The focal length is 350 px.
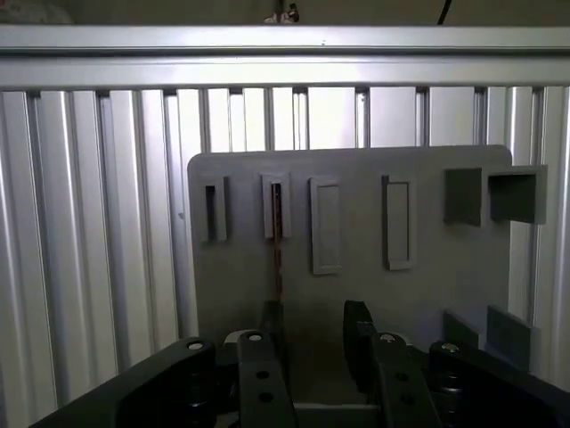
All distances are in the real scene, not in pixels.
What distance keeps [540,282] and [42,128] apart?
341 mm

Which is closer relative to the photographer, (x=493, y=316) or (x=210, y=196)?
(x=210, y=196)

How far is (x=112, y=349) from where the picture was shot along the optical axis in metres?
0.226

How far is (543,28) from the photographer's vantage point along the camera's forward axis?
0.225 metres

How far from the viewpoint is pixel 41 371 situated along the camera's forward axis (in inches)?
8.80

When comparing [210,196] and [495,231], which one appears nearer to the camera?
[210,196]

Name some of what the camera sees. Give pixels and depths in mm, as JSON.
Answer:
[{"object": "grey holder tray", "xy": [427, 285], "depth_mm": 229}]

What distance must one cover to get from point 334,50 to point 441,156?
0.309 feet

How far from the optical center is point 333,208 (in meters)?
0.211

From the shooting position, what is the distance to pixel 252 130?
21.8 centimetres

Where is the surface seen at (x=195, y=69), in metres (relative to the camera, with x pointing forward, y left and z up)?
(0.212, 0.055, 0.090)

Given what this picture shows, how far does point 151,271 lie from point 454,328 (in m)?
0.195

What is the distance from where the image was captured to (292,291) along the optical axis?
0.221 metres

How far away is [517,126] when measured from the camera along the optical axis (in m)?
0.231

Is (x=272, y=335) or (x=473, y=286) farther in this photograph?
(x=473, y=286)

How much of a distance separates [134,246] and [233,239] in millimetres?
64

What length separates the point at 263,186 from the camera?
0.644 feet

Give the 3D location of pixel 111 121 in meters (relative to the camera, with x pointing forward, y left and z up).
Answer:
(0.213, 0.106, 0.059)
